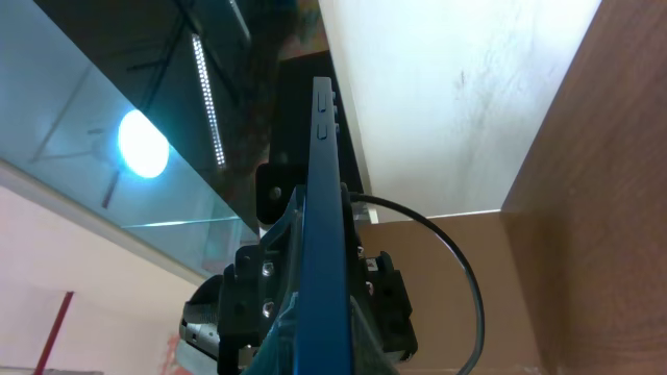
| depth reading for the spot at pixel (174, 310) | 219.2 cm |
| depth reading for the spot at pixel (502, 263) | 90.8 cm |
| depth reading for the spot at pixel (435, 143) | 73.6 cm |
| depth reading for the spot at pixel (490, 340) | 81.8 cm |
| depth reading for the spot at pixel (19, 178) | 97.4 cm |
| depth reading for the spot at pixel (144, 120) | 79.2 cm |
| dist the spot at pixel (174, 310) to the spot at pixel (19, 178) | 148.1 cm |
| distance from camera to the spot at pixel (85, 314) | 197.4 cm |
